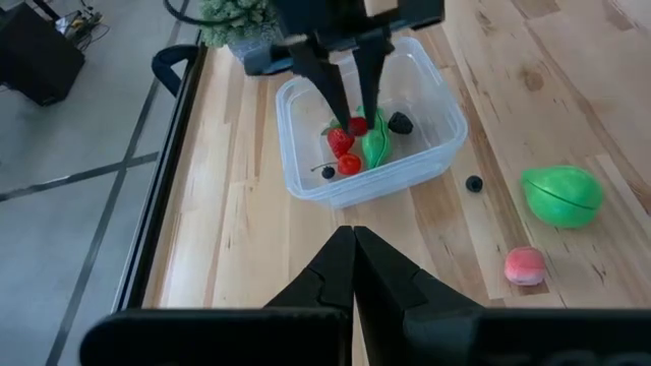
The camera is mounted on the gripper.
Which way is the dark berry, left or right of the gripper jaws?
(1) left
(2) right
2

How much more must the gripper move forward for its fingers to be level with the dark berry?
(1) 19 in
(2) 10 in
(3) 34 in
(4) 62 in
2

